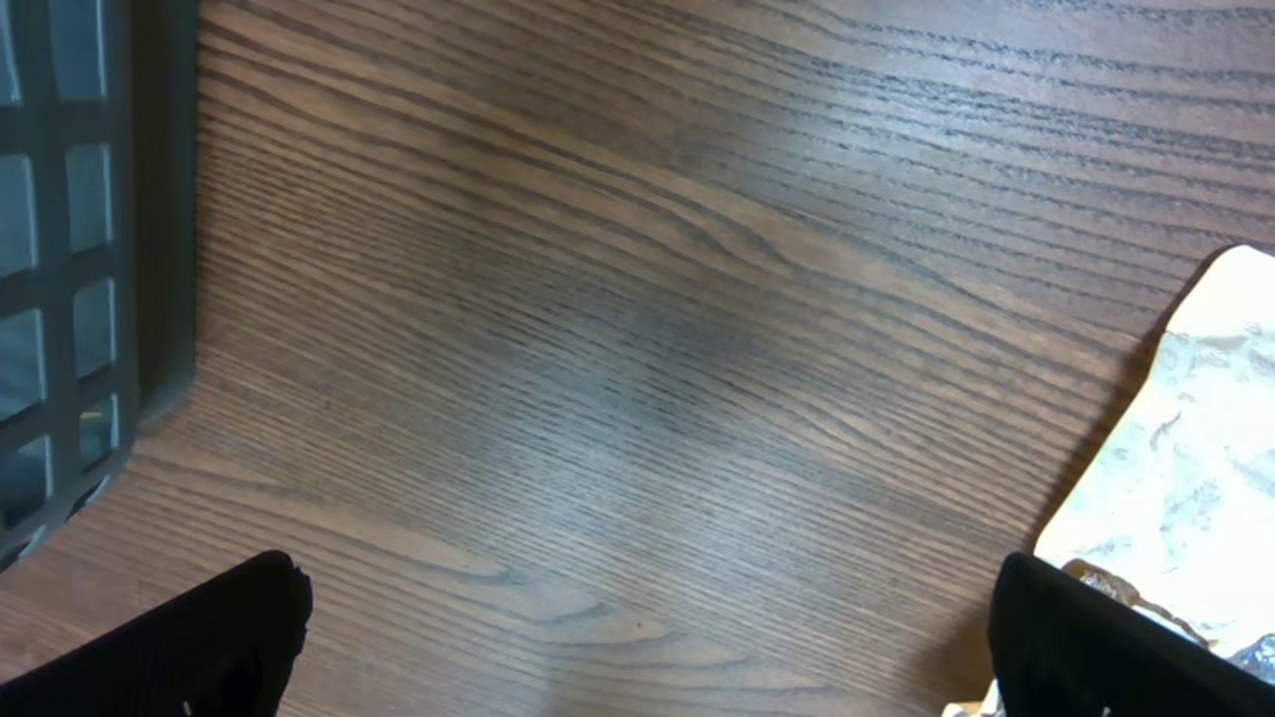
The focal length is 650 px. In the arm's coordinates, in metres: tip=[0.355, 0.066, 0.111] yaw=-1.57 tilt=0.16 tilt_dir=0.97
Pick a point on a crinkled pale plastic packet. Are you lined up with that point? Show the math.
Crinkled pale plastic packet: at (1166, 514)
Spot straight below the gripper: (685, 339)
Gap right in the picture ≈ 0.146 m
Gap up in the picture ≈ -0.045 m
Picture right, in the arm's axes = (cos(yaw), sin(yaw)) = (cos(-1.57), sin(-1.57)) = (0.001, -1.000)
Picture up, in the arm's axes = (-sin(yaw), cos(yaw)) = (1.000, 0.001)
Move = gap right × picture right + gap up × picture up = 0.146 × (0.001, -1.000) + (-0.045) × (1.000, 0.001) = (-0.045, -0.146) m
Target = tip + move = (0.355, 0.066) + (-0.045, -0.146) = (0.310, -0.080) m
Distance to move = √((-0.045)² + (-0.146)²) = 0.153 m
Lined up (within 0.02 m)? 0.153 ≥ 0.02, so no
